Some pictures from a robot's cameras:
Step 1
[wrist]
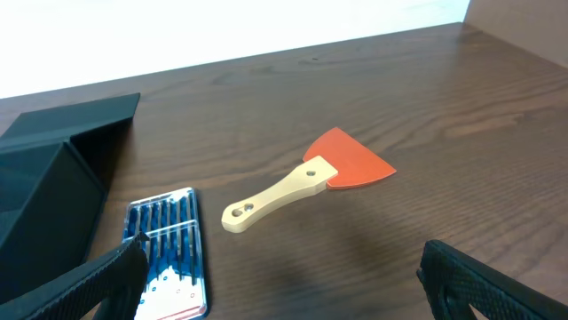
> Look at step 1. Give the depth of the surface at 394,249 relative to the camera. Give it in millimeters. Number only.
251
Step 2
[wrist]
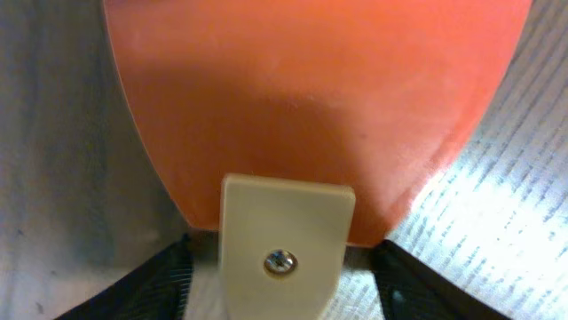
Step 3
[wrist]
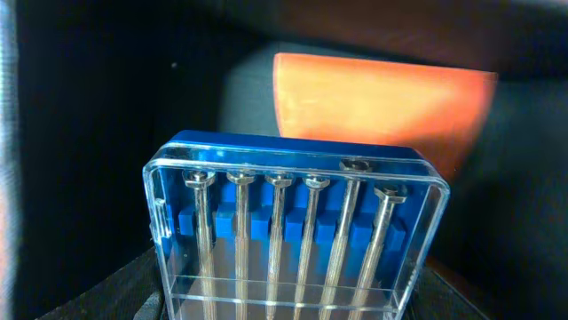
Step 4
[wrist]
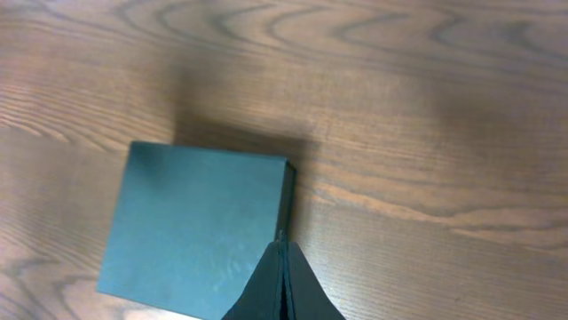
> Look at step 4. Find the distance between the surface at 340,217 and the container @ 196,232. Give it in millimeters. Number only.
178
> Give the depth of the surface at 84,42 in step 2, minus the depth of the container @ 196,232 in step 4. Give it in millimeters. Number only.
-236
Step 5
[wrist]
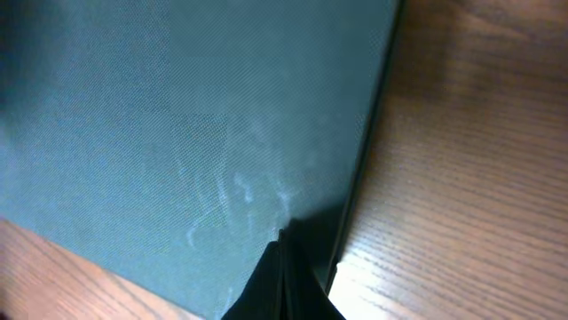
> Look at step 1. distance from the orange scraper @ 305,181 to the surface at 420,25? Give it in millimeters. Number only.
519
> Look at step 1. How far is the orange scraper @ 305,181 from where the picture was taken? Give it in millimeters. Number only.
302
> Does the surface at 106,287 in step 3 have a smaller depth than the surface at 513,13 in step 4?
Yes.
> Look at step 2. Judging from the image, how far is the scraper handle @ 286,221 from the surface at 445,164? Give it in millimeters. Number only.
50
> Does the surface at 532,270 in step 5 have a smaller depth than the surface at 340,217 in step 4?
Yes.
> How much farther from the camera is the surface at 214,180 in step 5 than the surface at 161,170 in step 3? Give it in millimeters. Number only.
49
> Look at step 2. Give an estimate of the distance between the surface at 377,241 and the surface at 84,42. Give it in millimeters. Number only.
104
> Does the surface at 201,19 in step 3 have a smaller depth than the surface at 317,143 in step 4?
Yes.
